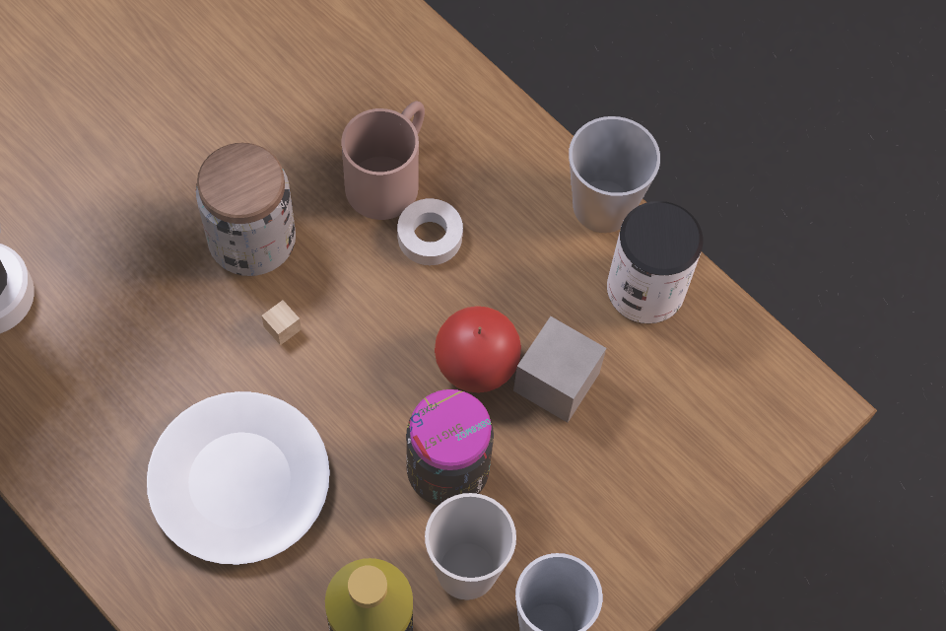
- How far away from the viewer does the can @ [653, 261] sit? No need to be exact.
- Roughly 1.4 m.
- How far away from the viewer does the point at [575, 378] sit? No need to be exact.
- Roughly 1.4 m.
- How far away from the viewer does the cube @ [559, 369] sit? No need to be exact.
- Roughly 1.4 m.
